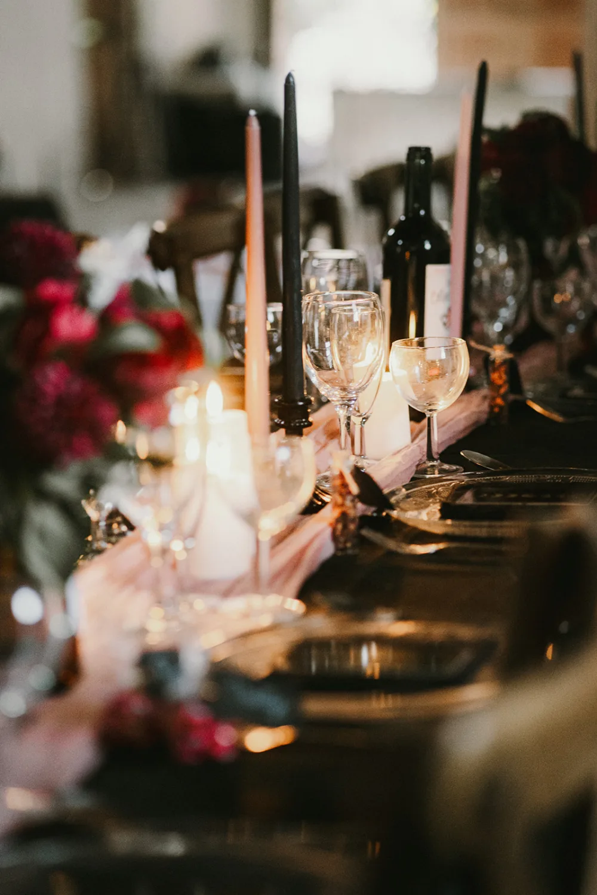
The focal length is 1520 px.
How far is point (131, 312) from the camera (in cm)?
97.2
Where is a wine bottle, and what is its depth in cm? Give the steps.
Location: (417, 261)
Opposite edges: (414, 338), (419, 146)
Apparent size = sqrt((419 - 414)**2 + (338 - 146)**2) = 192 px
Actual size ~ 20.1 cm
Depth = focal length * actual size / apparent size = 1520 * 20.1 / 192 = 159.1 cm
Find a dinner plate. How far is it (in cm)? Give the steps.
Location: (363, 669)
Opposite edges: (213, 669), (492, 669)
Apparent size = 492 - 213 = 279 px
Actual size ~ 17.4 cm
Depth = focal length * actual size / apparent size = 1520 * 17.4 / 279 = 94.8 cm
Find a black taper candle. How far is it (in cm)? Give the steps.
Location: (292, 275)
Opposite edges: (289, 74), (295, 434)
Apparent size = sqrt((295 - 289)**2 + (434 - 74)**2) = 360 px
Actual size ~ 31.3 cm
Depth = focal length * actual size / apparent size = 1520 * 31.3 / 360 = 132.2 cm
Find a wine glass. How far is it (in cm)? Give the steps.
Location: (164, 496)
Opposite edges: (155, 641), (175, 388)
Apparent size = sqrt((175 - 155)**2 + (641 - 388)**2) = 254 px
Actual size ~ 17.1 cm
Depth = focal length * actual size / apparent size = 1520 * 17.1 / 254 = 102.3 cm
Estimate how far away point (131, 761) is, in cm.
90.2
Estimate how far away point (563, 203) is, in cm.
197.5
